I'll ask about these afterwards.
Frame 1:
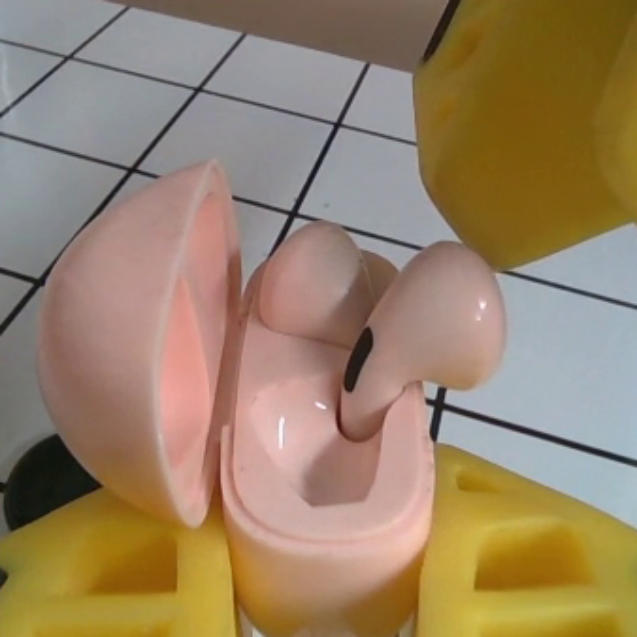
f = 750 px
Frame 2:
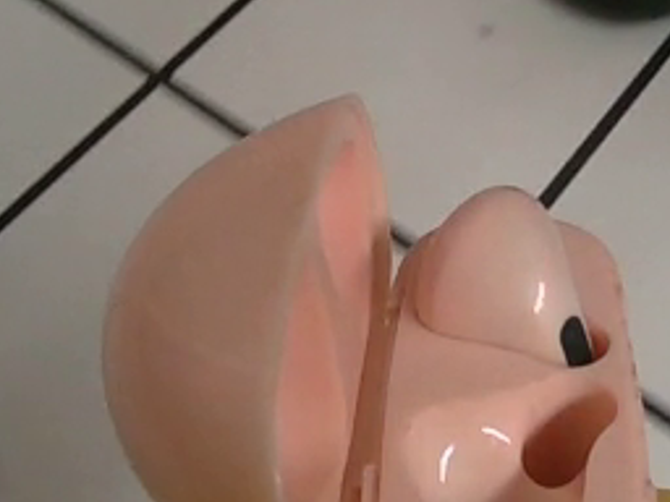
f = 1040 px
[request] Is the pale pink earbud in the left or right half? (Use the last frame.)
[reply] Right.
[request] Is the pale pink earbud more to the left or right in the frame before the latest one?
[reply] Right.
